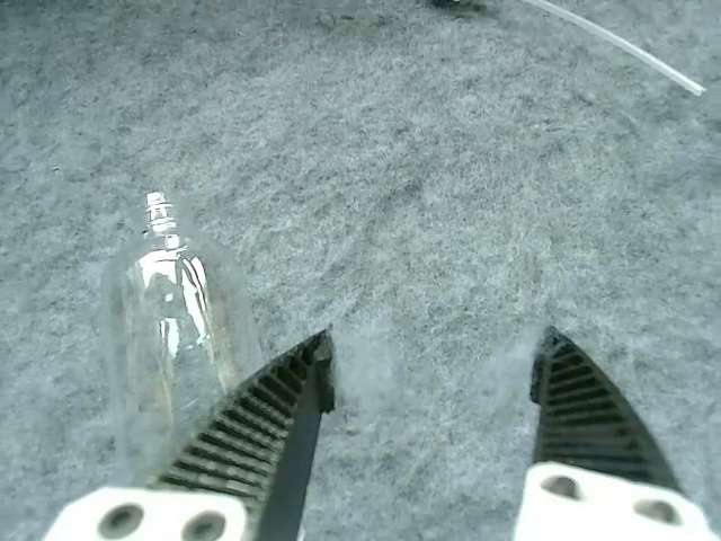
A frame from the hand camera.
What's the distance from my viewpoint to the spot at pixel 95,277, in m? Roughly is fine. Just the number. 0.18
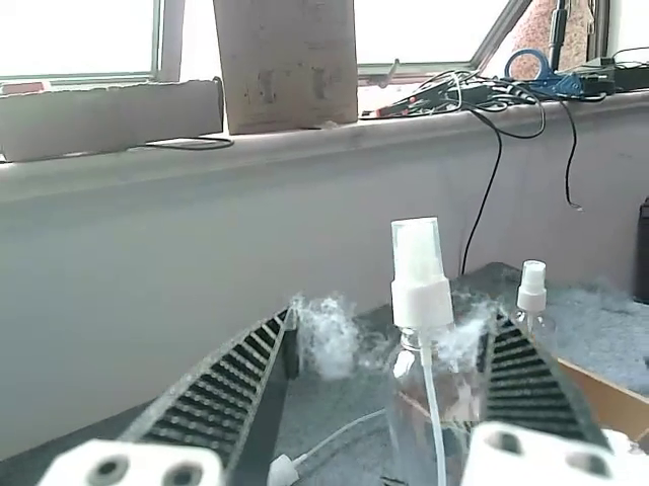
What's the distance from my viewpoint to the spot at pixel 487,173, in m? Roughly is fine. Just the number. 0.74
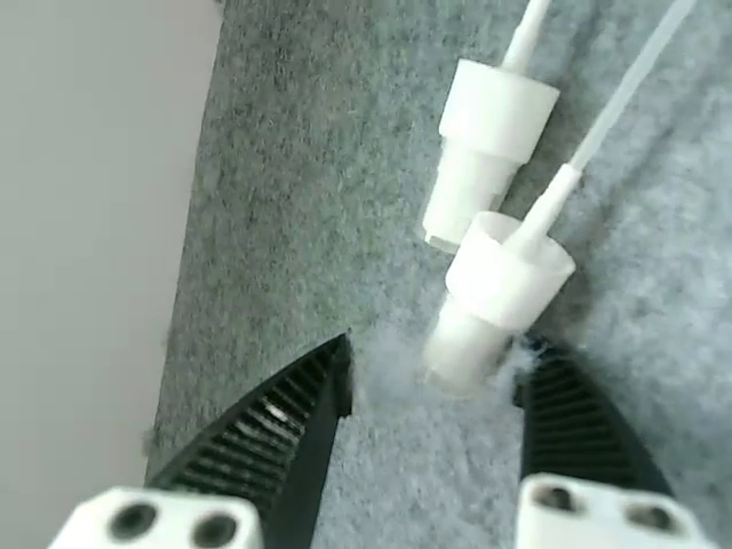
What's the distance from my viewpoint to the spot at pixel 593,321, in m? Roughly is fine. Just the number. 0.11
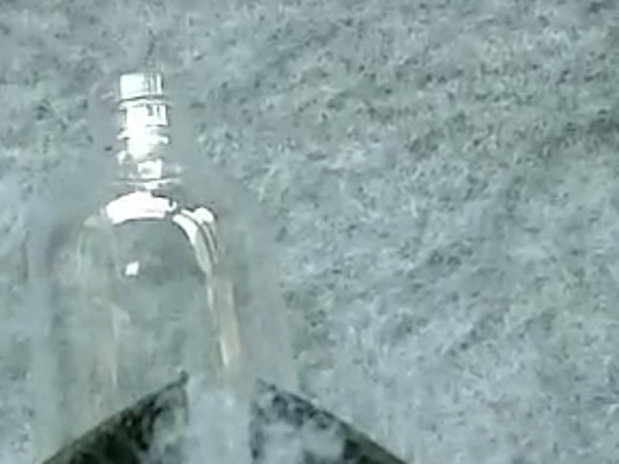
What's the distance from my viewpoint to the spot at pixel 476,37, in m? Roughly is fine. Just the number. 0.20
